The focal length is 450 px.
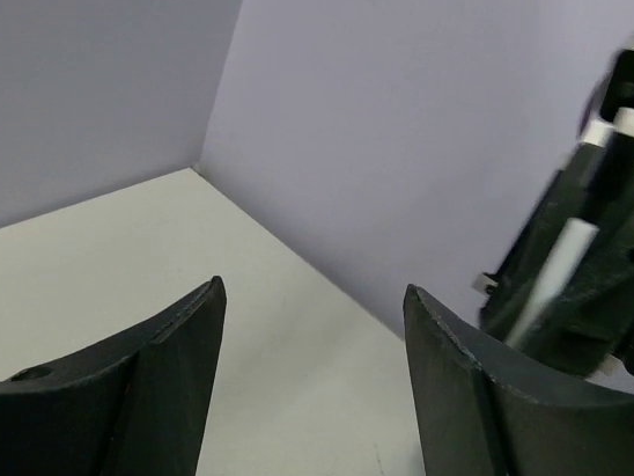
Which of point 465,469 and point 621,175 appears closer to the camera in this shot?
point 465,469

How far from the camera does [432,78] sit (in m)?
0.67

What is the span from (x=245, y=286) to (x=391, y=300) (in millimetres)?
278

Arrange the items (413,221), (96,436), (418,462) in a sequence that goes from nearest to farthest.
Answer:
1. (96,436)
2. (418,462)
3. (413,221)

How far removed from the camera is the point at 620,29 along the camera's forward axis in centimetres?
53.5

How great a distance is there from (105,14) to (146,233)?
0.34m

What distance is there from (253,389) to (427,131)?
1.536 ft

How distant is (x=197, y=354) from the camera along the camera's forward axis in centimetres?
11.7

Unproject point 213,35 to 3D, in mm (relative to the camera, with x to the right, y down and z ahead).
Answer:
(-178, -349, 785)

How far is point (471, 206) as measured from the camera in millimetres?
712

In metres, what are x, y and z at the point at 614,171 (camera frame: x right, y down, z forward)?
(0.141, -0.031, 0.208)

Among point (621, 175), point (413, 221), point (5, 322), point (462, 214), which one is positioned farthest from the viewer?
point (413, 221)

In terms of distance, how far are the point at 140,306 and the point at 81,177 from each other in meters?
0.25

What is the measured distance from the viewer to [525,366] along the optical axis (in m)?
0.08

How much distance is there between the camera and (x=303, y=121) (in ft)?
2.68

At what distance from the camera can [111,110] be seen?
0.71 metres

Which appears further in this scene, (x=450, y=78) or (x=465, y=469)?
(x=450, y=78)

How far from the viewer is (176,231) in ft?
2.66

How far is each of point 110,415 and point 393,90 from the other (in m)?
0.71

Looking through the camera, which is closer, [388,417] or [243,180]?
[388,417]

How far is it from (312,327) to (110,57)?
1.685ft

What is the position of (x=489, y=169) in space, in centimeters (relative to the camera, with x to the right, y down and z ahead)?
(26.3, -10.4, 67.7)

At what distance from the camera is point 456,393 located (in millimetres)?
85
